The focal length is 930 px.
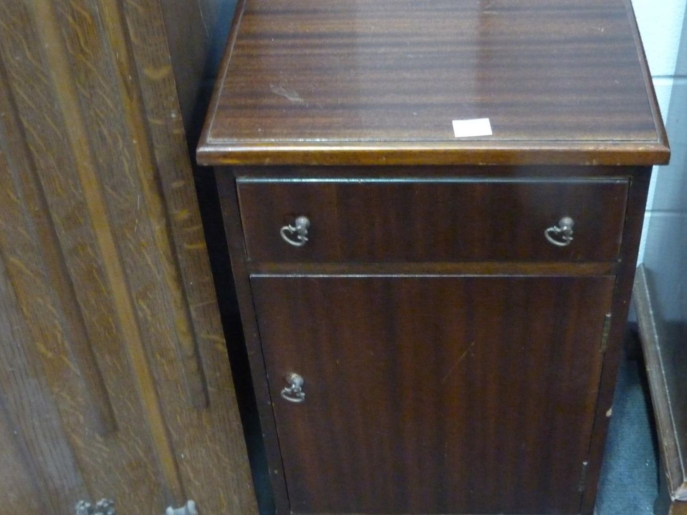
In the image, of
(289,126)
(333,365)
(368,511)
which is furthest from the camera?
(368,511)

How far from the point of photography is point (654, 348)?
1.37 m

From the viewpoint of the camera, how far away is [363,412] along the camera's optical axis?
1034 mm

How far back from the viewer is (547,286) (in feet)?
2.94

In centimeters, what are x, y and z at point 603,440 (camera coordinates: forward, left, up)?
(105, -30, -21)

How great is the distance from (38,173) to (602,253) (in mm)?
520

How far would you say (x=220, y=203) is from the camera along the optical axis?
2.87 ft

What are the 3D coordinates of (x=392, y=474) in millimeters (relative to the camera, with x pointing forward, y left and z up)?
(1107, -58, -258)

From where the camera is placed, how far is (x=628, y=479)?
137 centimetres

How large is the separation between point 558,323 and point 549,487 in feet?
0.91

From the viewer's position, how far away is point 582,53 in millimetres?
890

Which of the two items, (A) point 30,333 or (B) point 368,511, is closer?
(A) point 30,333

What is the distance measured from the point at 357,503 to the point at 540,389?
0.30 m

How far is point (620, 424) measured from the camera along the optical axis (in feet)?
4.75

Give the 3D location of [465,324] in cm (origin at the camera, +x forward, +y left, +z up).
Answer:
(94, -12, -7)

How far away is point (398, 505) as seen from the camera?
1151mm

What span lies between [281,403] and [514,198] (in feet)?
1.21

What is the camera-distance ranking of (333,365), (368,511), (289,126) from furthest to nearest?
1. (368,511)
2. (333,365)
3. (289,126)

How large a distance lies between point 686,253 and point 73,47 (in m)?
0.82

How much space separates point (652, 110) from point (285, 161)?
327 mm

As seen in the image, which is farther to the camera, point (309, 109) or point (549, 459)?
point (549, 459)

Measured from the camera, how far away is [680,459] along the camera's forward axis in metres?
1.19
